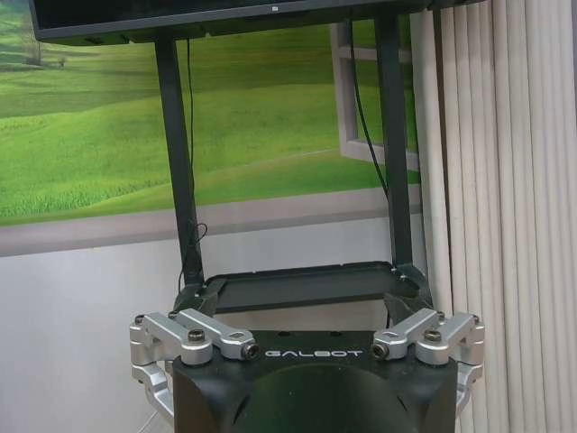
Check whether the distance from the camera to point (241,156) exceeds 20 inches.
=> Yes.
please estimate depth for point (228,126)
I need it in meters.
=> About 0.949 meters.
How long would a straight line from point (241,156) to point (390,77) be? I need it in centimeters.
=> About 42.2 centimeters.
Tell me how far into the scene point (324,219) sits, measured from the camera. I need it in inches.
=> About 38.7 inches.
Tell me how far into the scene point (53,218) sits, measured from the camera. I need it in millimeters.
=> About 964 millimeters.
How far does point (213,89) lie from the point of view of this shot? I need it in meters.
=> About 0.937 meters.
